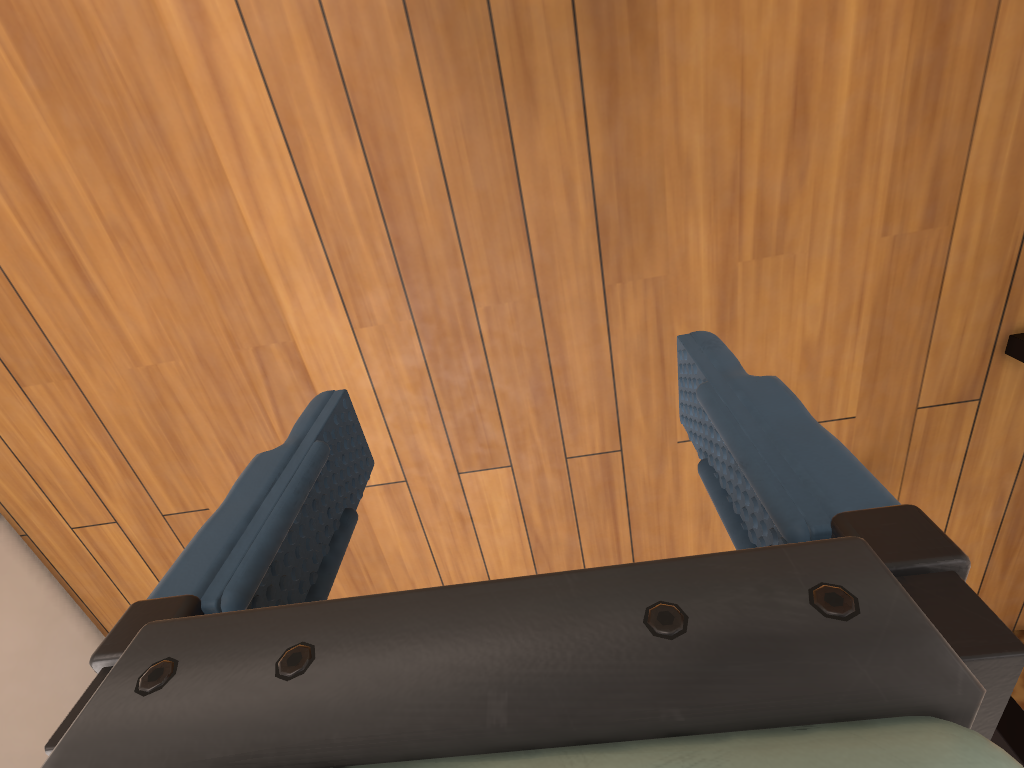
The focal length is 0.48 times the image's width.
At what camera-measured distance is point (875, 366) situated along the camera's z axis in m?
1.008

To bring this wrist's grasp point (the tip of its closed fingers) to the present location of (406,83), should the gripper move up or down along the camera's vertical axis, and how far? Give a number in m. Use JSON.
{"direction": "up", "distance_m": 0.470}

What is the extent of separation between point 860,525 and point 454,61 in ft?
2.902

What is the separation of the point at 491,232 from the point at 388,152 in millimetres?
209

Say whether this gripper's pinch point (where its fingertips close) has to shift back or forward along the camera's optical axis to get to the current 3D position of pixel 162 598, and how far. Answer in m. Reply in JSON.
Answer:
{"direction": "back", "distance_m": 0.067}

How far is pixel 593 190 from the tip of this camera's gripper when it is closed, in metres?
0.797

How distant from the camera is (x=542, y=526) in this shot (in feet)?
3.989

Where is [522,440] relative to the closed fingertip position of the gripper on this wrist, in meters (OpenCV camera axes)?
(0.021, 0.115, 0.950)

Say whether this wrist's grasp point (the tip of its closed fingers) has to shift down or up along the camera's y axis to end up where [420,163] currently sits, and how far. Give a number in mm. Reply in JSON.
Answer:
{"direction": "up", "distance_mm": 369}

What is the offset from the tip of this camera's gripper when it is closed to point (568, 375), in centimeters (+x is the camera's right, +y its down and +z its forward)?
(11.2, -2.3, 87.6)

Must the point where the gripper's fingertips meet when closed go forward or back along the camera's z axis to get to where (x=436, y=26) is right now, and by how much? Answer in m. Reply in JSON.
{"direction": "forward", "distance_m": 0.610}

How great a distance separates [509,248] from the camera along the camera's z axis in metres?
0.914

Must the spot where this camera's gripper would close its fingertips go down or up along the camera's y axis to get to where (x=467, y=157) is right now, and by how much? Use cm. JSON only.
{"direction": "up", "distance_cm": 37.7}

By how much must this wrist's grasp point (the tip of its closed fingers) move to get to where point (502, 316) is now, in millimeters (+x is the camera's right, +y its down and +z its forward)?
(-19, -133, 820)

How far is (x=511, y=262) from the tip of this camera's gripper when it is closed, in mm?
803

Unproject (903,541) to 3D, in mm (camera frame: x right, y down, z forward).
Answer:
(53, 21, 70)

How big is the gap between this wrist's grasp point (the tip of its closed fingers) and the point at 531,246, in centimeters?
79.8

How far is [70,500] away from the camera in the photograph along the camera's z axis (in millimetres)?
1203

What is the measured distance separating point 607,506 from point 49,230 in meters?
1.205

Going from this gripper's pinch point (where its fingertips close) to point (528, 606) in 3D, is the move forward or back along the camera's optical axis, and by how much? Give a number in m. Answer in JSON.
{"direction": "back", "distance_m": 0.092}
